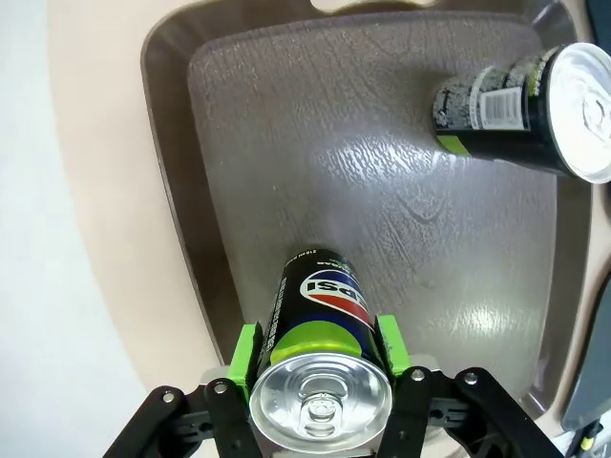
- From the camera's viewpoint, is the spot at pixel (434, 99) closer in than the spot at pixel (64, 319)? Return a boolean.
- True
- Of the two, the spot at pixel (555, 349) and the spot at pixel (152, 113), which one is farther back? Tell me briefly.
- the spot at pixel (555, 349)
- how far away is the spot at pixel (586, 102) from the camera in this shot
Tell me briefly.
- Estimated at 8.3 cm.
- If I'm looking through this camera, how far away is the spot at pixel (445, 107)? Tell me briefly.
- Roughly 17.0 cm from the viewpoint.
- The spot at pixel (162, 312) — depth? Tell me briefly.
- Roughly 23.5 cm.
